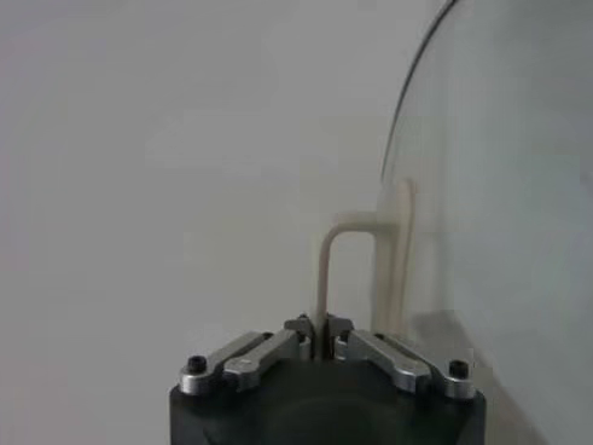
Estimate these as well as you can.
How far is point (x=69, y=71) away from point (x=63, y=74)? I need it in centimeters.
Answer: 0.8 centimeters
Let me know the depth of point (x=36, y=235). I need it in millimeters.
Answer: 484 millimeters
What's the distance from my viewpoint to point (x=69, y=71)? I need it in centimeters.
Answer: 47.0 centimeters
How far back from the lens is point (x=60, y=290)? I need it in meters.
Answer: 0.489 meters
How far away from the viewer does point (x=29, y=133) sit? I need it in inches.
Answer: 18.7 inches
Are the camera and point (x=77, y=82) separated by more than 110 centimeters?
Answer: no
